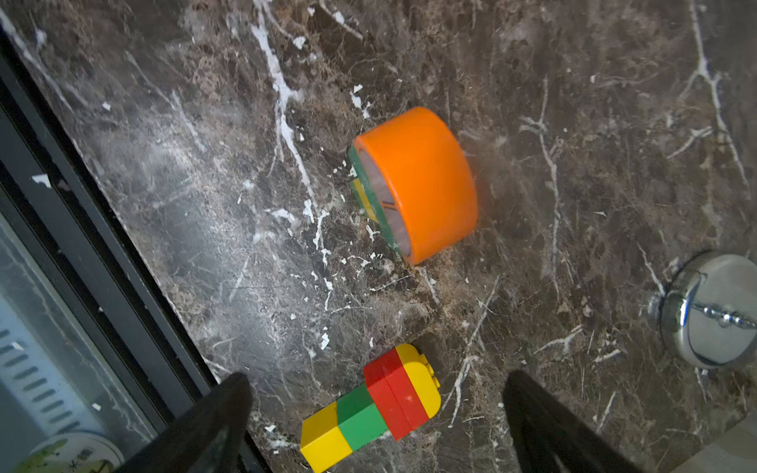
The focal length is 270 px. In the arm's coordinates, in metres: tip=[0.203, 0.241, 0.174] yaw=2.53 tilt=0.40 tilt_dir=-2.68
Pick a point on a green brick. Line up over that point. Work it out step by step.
Green brick: pixel (358, 418)
Spot straight below the gripper: (344, 271)
Offset right in the picture ≈ 0.011 m
Offset up in the picture ≈ -0.123 m
Picture right, in the arm's axes = (cos(yaw), sin(yaw)) = (cos(2.53), sin(2.53)) = (-0.819, 0.574)
Picture up, in the arm's axes = (-sin(yaw), cos(yaw)) = (-0.574, -0.819)
Move = offset right × picture right + offset up × picture up = 0.011 × (-0.819, 0.574) + (-0.123) × (-0.574, -0.819) = (0.062, 0.107) m
New position = tip + move = (0.203, 0.241) + (0.062, 0.107) = (0.265, 0.348) m
Length of the move = √(0.062² + 0.107²) = 0.124 m
Lined up before moving (within 0.02 m)? 0.124 ≥ 0.02, so no
